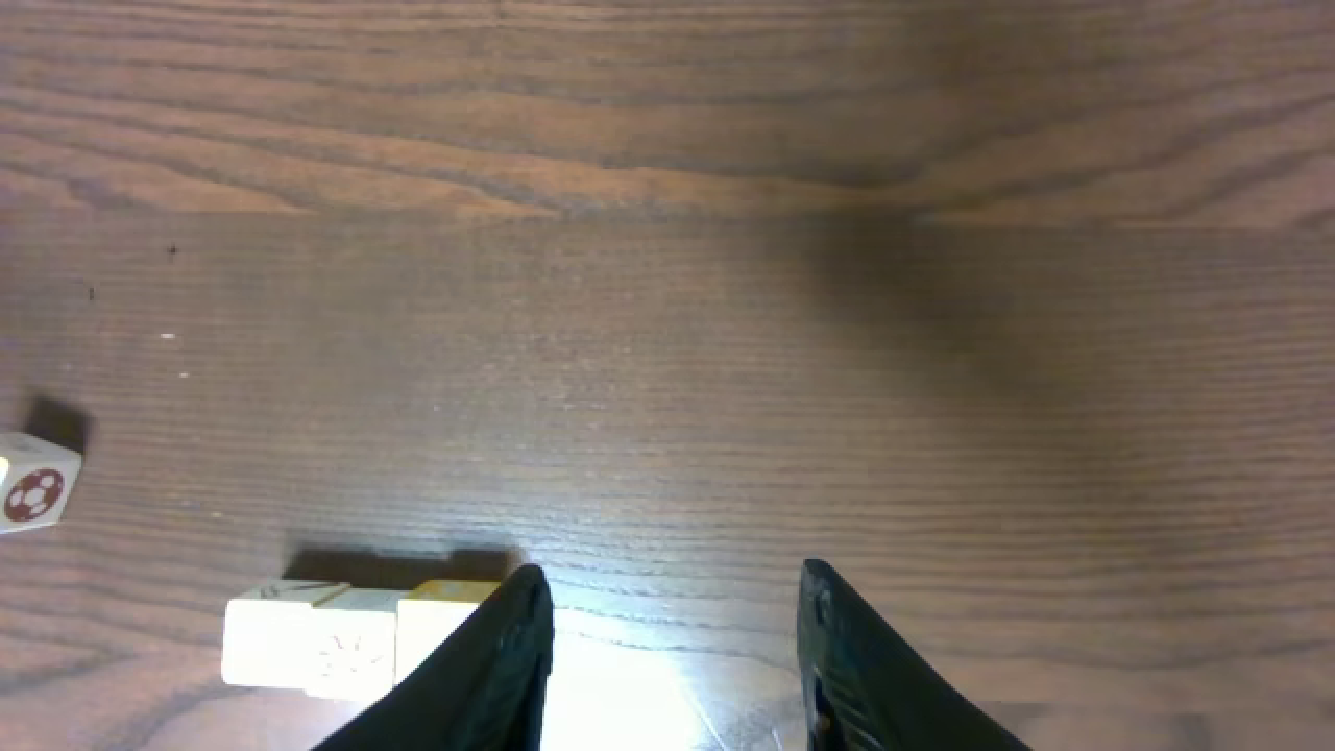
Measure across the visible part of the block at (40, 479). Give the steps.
True size ≈ 3.4 cm
Edges: (40, 439), (40, 526)
Apparent size = 526 - 439 = 87 px
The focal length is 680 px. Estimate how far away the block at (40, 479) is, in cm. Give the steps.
Depth = focal length · true size / apparent size = 680 · 3.4 / 87 = 26.6 cm
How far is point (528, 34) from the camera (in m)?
0.276
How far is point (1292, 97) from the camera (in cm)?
25.9
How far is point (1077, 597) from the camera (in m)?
0.250
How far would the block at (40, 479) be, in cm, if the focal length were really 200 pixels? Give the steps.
Depth = focal length · true size / apparent size = 200 · 3.4 / 87 = 7.8 cm
